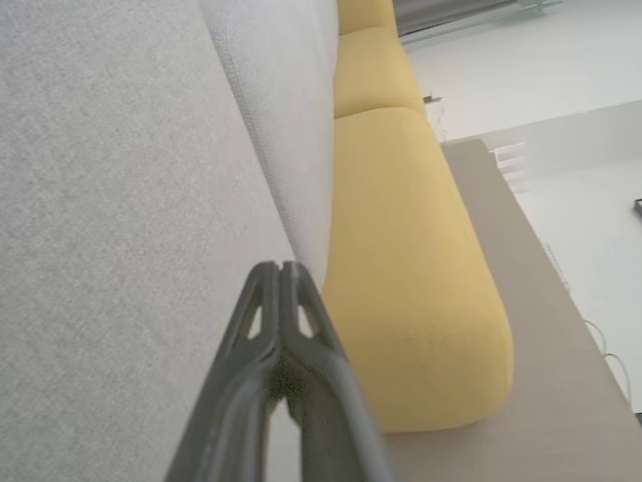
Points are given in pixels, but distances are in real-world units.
1. If I drew a straight line from the spot at <69, 207> to the spot at <510, 465>, how long would it be?
approximately 40.1 inches
2. At what distance from the camera does the spot at <247, 47> appear?
approximately 26.5 inches
3. How much distance separates the camera from the spot at <70, 352>?
approximately 7.6 inches
4. The spot at <70, 352> to the spot at <412, 101>, how far?
approximately 72.3 inches
